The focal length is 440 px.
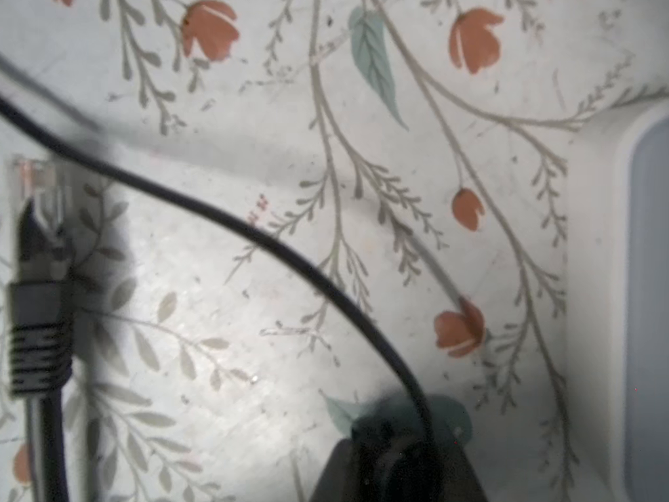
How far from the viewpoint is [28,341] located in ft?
0.32

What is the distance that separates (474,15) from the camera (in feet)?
0.26

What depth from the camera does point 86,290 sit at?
10.7 centimetres

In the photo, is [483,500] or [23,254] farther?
[23,254]

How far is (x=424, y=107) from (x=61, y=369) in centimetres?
8.8

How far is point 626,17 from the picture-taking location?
2.96 inches

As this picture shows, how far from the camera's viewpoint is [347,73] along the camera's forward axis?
0.287 ft

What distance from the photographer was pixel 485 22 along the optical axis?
8.0 cm

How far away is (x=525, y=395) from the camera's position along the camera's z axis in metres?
0.10

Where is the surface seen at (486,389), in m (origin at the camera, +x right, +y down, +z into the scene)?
(0.034, 0.028, 0.096)

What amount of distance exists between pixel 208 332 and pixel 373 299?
0.04m

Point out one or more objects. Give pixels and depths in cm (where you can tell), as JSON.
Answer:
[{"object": "Ethernet plug", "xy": [39, 265], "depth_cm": 10.0}, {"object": "thin cable", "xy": [229, 220]}]

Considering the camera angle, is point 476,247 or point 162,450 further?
point 162,450

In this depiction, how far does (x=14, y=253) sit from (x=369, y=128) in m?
0.07

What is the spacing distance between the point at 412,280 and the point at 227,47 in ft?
0.19

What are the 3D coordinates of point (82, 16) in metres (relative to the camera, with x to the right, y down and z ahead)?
(-0.050, -0.045, 0.095)

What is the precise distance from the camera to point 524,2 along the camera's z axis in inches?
3.08
